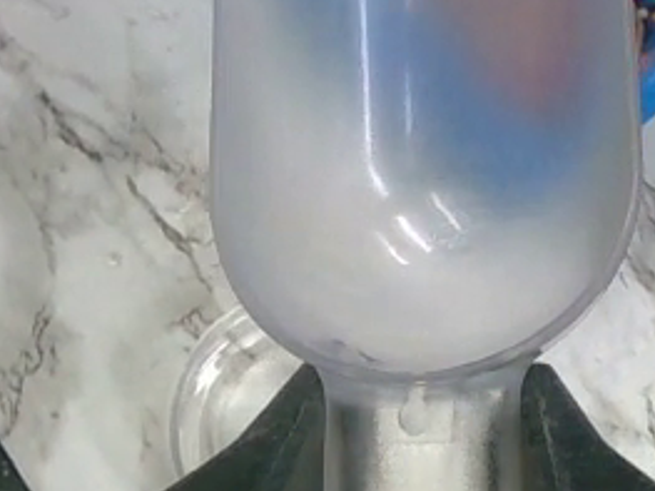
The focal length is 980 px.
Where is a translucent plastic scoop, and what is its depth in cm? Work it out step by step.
Position in the image: (427, 88)
Edge pixels: (220, 250), (621, 250)
Size in the image = 621 - 220 = 401 px
Actual size ≈ 5.4 cm
Distance = focal length * actual size / size in the image = 980 * 5.4 / 401 = 13.2 cm
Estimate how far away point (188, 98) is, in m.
0.344
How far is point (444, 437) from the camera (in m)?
0.126
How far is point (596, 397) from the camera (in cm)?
36.6
